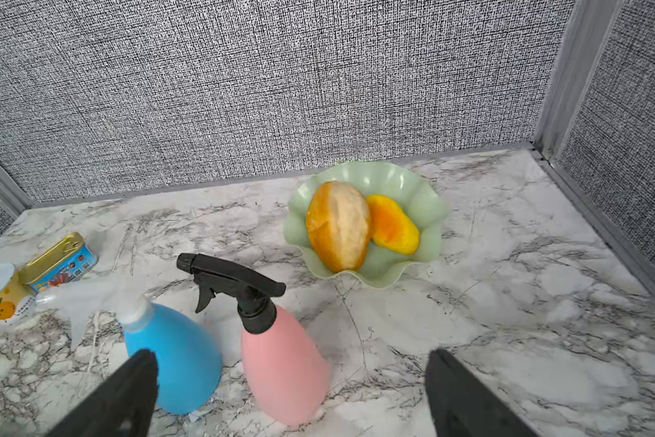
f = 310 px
**Suppose someone pokes the white nozzle so it slides left in the picture; does it go toward the centre or away from the centre of the frame?**
away from the centre

**In a mirror-image copy of this picture, where would the pink bottle at (x=284, y=366) be relative to the white nozzle: left or right?**
left

**If the robot shifts sideways to the camera's left, does it go toward or away from the blue bottle at (x=158, y=330)?**
toward

**If the left and right halves of the photo were swapped, would the blue bottle at (x=158, y=330) end up in the right half?**
yes

**Taking image rows numbered from the bottom, is the row of the pink bottle at (x=284, y=366) minus the row of the white nozzle negative or positive?**
negative

